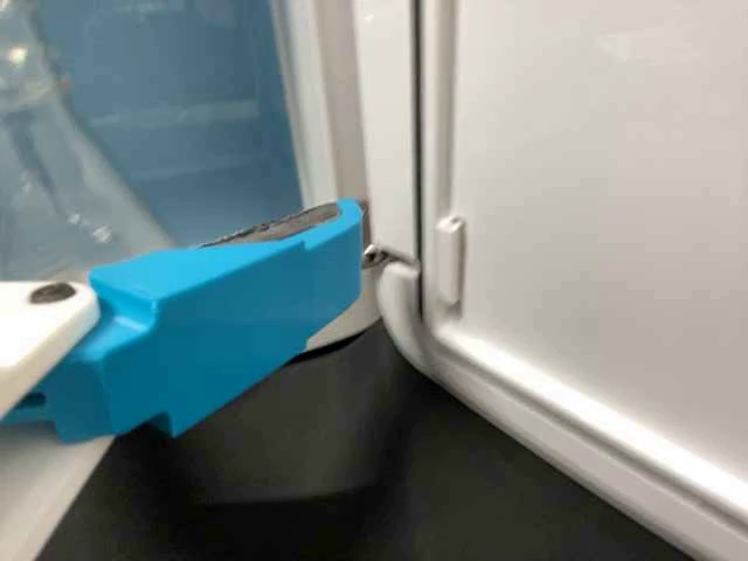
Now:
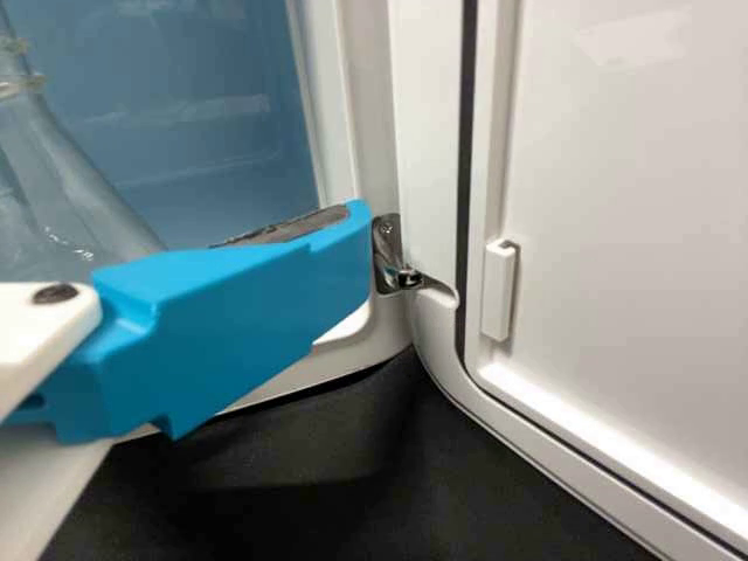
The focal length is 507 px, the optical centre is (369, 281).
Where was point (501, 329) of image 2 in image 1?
[452, 293]
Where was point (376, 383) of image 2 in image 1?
[350, 354]
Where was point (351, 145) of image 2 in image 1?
[326, 141]
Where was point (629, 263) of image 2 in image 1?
[544, 230]
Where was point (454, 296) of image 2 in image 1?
[413, 269]
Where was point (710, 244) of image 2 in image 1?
[598, 211]
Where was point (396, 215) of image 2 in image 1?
[365, 203]
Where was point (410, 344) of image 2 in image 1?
[379, 314]
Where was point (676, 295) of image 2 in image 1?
[578, 253]
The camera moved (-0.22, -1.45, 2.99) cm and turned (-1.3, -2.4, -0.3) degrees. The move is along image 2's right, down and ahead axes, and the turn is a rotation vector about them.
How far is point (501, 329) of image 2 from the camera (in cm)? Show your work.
Same point in image 1: (452, 293)
Lens distortion: small
Without the rotation = (452, 293) rotated by (1.3, 2.4, 0.3) degrees = (474, 282)
Disparity in y = 282 − 329 = -47 px
Pixels from centre = 282 − 281 = 1 px
Depth = (focal length × move down − pixels from centre × move ahead) / disparity = (507 × (-1.45) − 1 × 2.99) / (-47) = (-735.15 − 2.99) / (-47) = -738.14 / (-47) = 15.7 cm
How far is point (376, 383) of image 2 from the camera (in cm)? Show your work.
Same point in image 1: (350, 354)
Lens distortion: small
Without the rotation = (350, 354) rotated by (1.3, 2.4, 0.3) degrees = (371, 342)
Disparity in y = 342 − 383 = -41 px
Pixels from centre = 342 − 281 = 61 px
Depth = (focal length × move down − pixels from centre × move ahead) / disparity = (507 × (-1.45) − 61 × 2.99) / (-41) = (-735.15 − 182.39) / (-41) = -917.54 / (-41) = 22.4 cm
